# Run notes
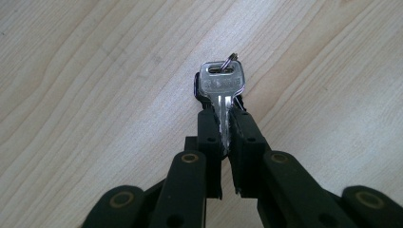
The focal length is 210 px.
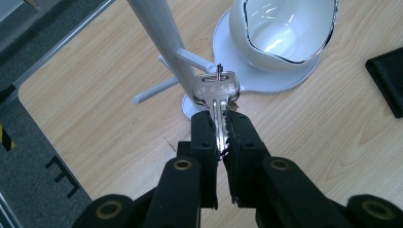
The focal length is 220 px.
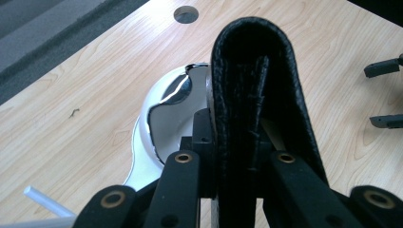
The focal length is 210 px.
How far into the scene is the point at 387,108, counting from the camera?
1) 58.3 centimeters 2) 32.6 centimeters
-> 2
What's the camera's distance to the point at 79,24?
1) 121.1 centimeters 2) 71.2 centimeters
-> 1
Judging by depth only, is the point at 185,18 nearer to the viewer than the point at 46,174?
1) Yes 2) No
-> 2
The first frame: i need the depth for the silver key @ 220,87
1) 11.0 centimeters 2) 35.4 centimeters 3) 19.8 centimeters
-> 1
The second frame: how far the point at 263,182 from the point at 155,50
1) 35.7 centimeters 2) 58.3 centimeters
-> 1
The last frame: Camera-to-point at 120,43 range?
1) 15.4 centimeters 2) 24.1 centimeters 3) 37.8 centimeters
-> 3
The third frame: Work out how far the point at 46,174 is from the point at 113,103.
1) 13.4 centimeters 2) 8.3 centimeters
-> 1
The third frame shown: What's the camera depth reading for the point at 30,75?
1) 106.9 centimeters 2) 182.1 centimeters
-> 1
